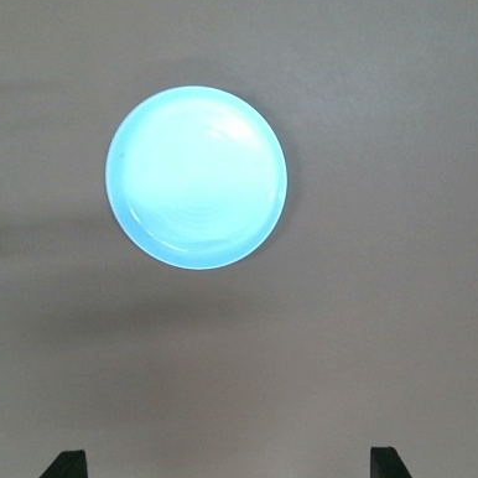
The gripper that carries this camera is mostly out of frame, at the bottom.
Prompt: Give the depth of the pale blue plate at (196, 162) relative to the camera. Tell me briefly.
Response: About 19.7 in from the camera.

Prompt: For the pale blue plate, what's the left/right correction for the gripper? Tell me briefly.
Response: That's 2.1 in to the left.

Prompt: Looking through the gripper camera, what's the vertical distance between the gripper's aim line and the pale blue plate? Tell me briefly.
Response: 5.7 in up in the wrist view.

